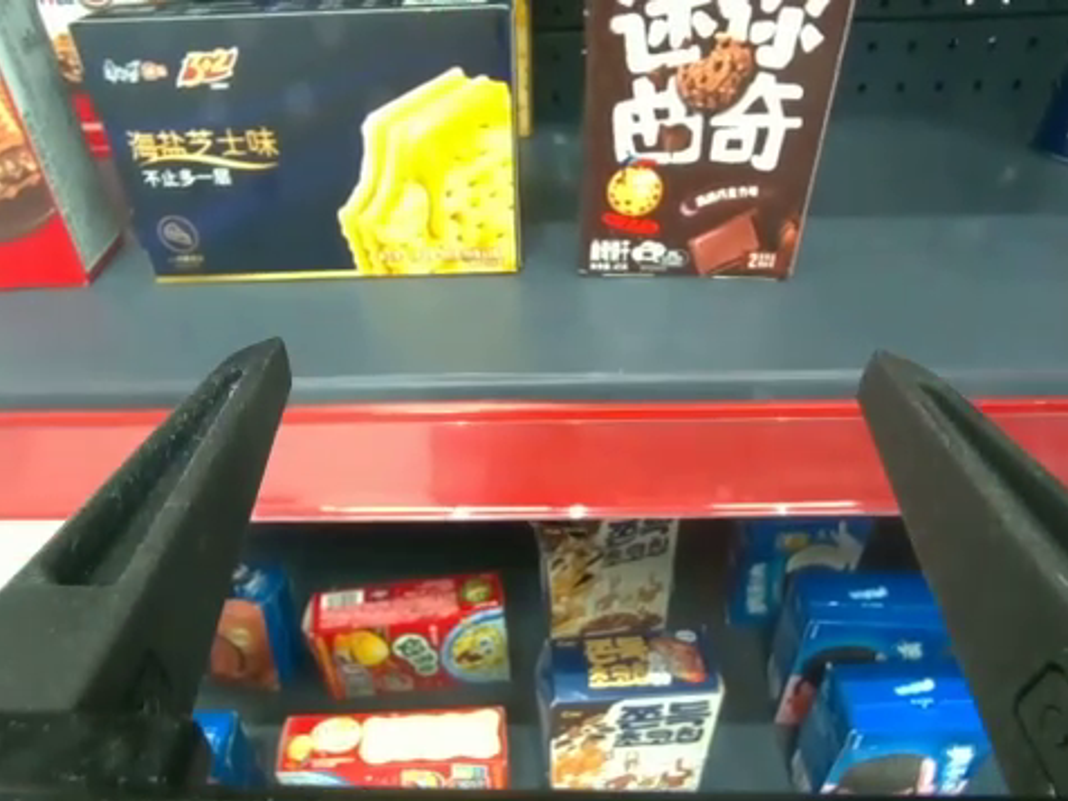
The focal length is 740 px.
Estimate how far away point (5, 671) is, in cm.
6.6
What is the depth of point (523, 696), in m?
0.615
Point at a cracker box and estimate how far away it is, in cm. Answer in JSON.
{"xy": [712, 70], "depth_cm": 26.6}
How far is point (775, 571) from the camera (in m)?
0.629
